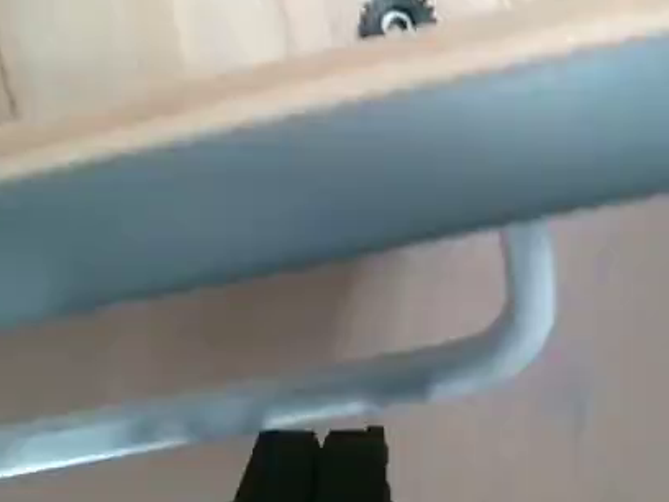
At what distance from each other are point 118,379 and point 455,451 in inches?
8.44

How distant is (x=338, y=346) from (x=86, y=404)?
0.547 feet

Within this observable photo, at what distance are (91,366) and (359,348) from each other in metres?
0.170

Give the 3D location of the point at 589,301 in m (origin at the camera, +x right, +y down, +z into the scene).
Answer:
(0.150, 0.029, 0.365)

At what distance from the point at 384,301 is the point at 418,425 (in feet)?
0.264

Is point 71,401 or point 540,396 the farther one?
point 71,401

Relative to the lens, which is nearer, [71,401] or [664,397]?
[664,397]

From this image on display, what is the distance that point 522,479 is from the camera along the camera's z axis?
1.249 feet

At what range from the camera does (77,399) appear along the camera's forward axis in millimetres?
408

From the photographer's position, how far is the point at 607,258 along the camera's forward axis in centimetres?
36.1

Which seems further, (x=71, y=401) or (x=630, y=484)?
(x=71, y=401)

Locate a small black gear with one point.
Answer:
(397, 15)

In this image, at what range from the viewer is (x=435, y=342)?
37.7 cm

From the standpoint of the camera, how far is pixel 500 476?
0.382m

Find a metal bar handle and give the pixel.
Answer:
(374, 383)

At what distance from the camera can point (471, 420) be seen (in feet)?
1.248

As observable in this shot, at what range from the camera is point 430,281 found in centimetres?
37.4

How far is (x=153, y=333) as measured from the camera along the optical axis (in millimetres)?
397

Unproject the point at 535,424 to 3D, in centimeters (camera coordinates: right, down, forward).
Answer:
(12.2, 10.5, 37.6)
